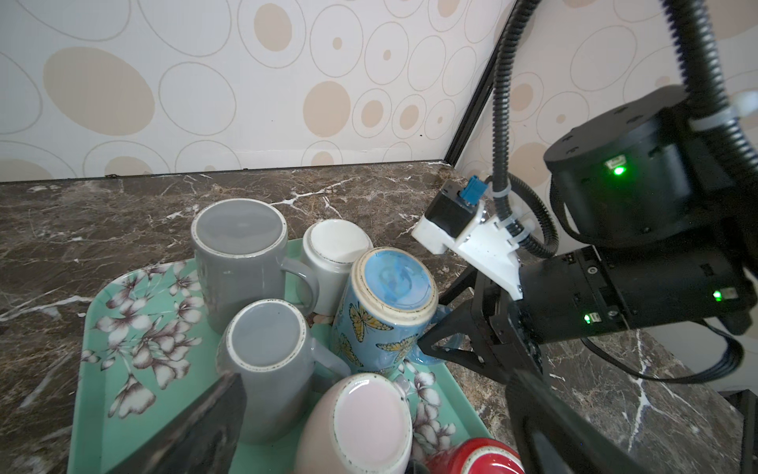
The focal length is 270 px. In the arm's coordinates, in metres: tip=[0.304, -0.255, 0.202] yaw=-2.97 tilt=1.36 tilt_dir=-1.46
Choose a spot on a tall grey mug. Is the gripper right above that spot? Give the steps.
Tall grey mug: pixel (238, 228)
Spot straight below the gripper: (331, 456)
Error right in the image ≈ -0.103 m
Error up in the image ≈ 0.143 m
Image right, in the arm's axes = (cos(yaw), sin(yaw)) = (cos(-2.97), sin(-2.97)) = (-0.985, -0.171)
Image up, in the arm's axes = (-sin(yaw), cos(yaw)) = (0.171, -0.985)
Move = error right * image right + error up * image up = -0.103 * (-0.985, -0.171) + 0.143 * (0.171, -0.985) = (0.126, -0.123) m
New position = tip + move = (0.304, -0.255) + (0.126, -0.123) = (0.430, -0.378) m
Length of the move = sqrt(0.126^2 + (-0.123)^2) = 0.176 m
Lined up (within 0.02 m)? 0.176 >= 0.02, so no
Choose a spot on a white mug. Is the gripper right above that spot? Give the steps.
White mug: pixel (335, 241)
Spot straight below the gripper: (331, 456)
Error right in the image ≈ -0.016 m
Error up in the image ≈ 0.189 m
Image right, in the arm's axes = (cos(yaw), sin(yaw)) = (cos(-2.97), sin(-2.97)) = (-0.985, -0.171)
Image up, in the arm's axes = (-sin(yaw), cos(yaw)) = (0.171, -0.985)
Move = error right * image right + error up * image up = -0.016 * (-0.985, -0.171) + 0.189 * (0.171, -0.985) = (0.048, -0.183) m
New position = tip + move = (0.304, -0.255) + (0.048, -0.183) = (0.352, -0.438) m
Length of the move = sqrt(0.048^2 + (-0.183)^2) = 0.189 m
Lined up (within 0.02 m)? 0.189 >= 0.02, so no
